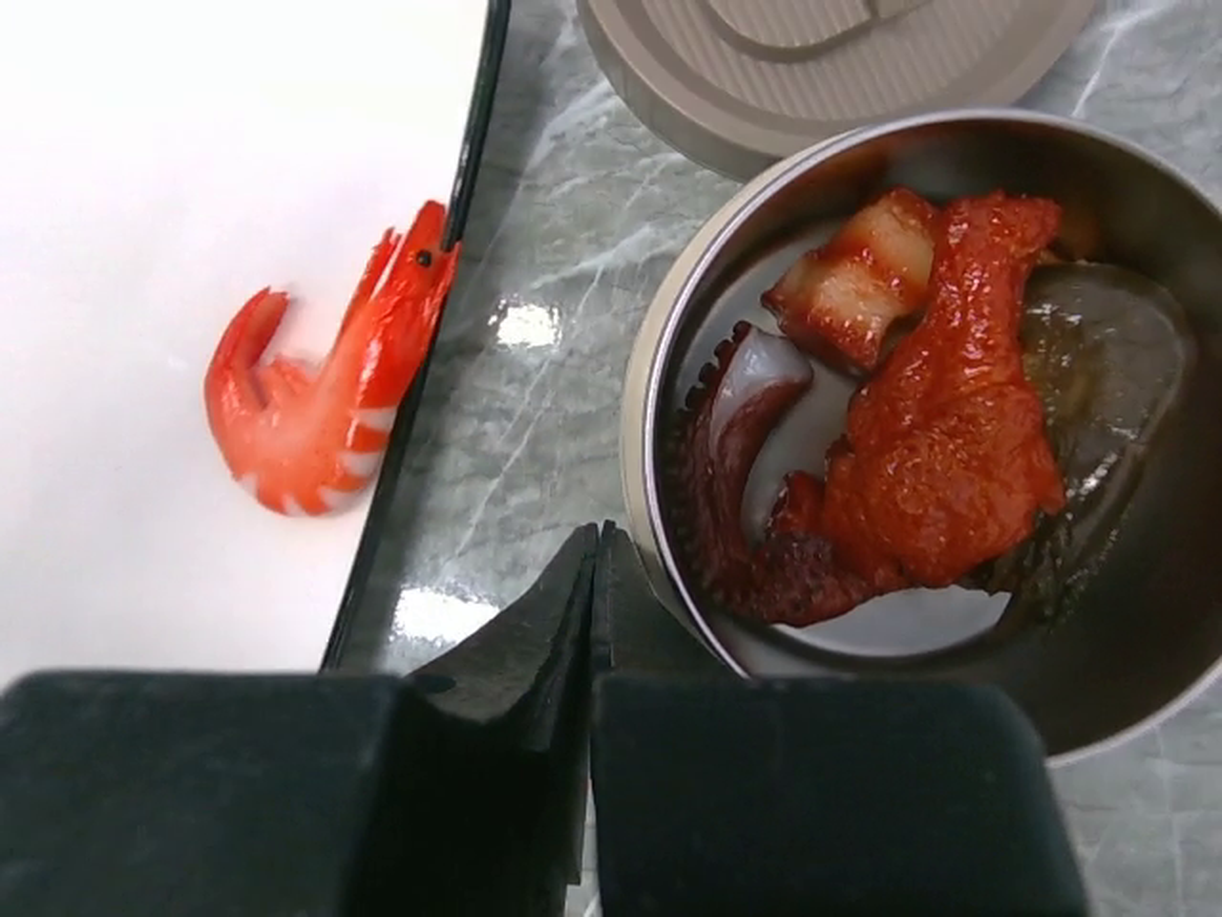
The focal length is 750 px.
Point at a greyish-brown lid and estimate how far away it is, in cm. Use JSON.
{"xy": [739, 81], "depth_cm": 15.8}
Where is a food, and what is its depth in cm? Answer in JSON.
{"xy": [944, 476], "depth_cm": 12.7}
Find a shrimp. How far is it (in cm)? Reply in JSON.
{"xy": [298, 428], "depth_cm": 15.8}
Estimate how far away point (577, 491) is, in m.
0.179
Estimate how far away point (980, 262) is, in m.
0.126
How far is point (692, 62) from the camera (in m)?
0.158
